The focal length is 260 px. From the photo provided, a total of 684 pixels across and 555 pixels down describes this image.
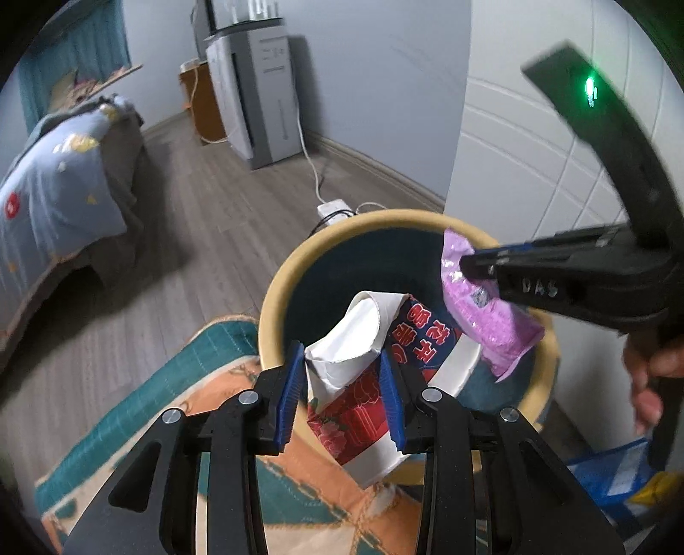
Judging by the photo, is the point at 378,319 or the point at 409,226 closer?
the point at 378,319

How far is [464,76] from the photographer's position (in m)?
0.364

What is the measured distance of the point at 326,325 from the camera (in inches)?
11.86

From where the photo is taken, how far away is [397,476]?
12.7 cm

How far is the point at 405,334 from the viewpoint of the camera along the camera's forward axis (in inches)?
5.29

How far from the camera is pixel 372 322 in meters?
0.122

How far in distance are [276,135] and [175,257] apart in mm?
599

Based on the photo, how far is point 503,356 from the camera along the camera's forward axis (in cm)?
14.2

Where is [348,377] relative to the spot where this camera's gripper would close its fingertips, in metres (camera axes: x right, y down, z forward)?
(0.003, 0.007, -0.020)

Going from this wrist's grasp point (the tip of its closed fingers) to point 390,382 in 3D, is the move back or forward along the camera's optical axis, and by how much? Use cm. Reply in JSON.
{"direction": "back", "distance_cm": 4.1}

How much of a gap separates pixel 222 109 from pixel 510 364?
1302 millimetres

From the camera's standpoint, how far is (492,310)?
0.158m

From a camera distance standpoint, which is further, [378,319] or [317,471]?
[317,471]

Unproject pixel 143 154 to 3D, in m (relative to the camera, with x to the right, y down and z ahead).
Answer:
(-1.566, -1.003, 1.443)

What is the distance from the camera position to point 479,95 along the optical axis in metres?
0.258

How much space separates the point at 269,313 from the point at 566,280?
0.198 m

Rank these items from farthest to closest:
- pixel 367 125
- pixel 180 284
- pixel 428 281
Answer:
pixel 367 125
pixel 180 284
pixel 428 281

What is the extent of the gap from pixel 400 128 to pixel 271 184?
480 millimetres

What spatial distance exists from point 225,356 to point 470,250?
0.713ft

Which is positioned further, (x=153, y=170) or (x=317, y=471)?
(x=153, y=170)

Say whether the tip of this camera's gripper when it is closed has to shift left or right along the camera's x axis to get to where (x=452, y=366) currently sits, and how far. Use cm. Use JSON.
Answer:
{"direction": "right", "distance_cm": 5.8}

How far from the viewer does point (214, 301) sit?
1.813 ft

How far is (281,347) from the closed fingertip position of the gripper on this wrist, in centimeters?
7.9

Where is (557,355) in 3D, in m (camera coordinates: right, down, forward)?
(0.184, 0.063, 0.163)

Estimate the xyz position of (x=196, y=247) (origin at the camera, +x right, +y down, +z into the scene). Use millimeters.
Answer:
(-423, -98, 675)

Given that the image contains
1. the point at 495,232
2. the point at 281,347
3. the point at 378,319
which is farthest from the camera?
the point at 495,232

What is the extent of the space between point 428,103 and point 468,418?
638 millimetres
